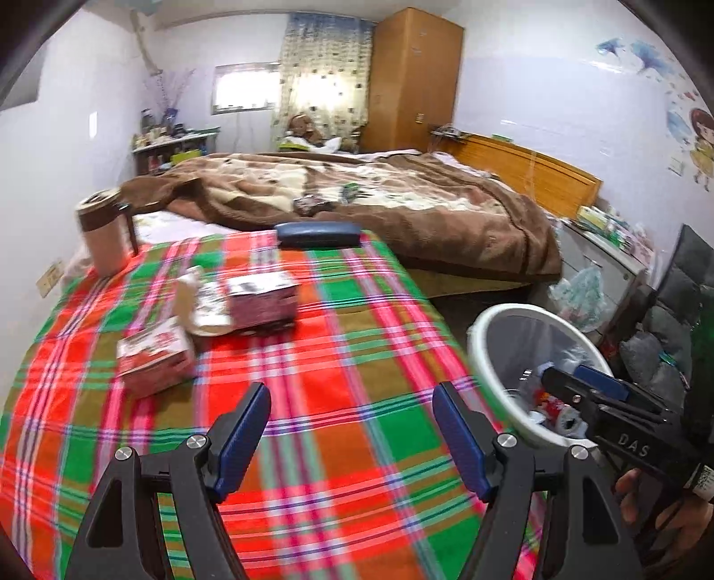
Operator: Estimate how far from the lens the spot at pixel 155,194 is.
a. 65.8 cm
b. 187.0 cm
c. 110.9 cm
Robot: a
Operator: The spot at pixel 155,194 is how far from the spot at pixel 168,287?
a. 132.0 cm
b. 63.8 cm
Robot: b
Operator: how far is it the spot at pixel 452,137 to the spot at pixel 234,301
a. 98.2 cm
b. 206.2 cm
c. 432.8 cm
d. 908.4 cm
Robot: b
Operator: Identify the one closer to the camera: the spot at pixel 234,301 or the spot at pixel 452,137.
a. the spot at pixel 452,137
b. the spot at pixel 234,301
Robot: b
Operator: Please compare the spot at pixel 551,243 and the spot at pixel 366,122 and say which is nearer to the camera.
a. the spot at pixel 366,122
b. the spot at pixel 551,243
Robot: b
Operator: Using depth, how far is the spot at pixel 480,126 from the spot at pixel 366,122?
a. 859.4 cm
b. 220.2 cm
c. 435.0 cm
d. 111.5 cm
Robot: d
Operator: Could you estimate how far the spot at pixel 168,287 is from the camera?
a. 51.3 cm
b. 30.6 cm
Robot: b
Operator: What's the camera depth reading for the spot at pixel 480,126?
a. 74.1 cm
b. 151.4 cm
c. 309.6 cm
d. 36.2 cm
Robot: b
